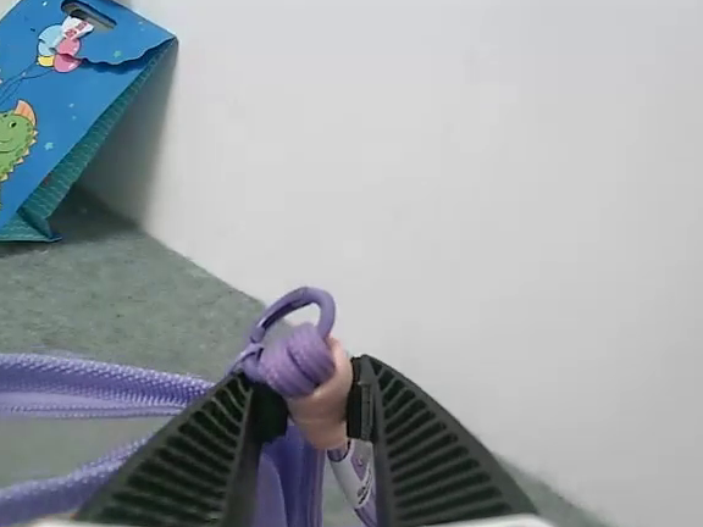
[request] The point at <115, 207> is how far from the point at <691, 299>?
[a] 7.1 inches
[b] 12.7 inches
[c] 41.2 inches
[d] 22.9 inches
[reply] [d]
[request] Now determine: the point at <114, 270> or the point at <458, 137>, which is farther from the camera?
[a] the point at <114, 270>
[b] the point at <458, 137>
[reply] [a]
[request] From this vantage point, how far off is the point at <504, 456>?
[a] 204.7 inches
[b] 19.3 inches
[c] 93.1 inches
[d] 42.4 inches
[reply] [b]
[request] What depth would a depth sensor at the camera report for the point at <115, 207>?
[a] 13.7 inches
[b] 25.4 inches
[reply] [b]
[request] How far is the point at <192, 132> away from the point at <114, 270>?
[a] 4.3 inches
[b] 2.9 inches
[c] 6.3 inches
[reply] [c]
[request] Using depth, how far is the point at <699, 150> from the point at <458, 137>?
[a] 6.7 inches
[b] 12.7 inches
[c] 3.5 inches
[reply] [a]
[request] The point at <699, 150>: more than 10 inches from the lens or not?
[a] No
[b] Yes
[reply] [b]
